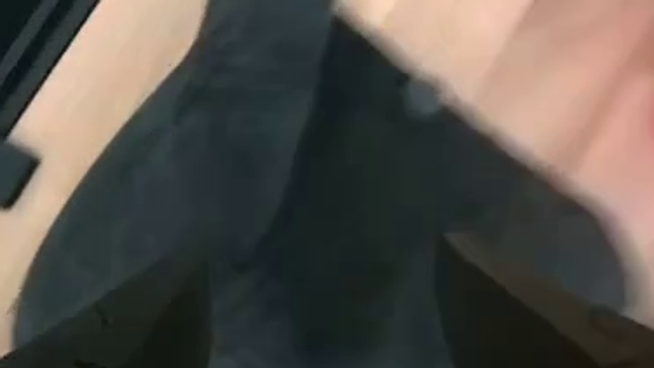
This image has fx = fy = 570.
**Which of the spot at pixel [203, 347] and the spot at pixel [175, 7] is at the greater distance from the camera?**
the spot at pixel [175, 7]

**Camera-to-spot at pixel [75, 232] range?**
about 192 millimetres

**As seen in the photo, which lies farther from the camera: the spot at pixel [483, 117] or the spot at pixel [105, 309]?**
the spot at pixel [483, 117]

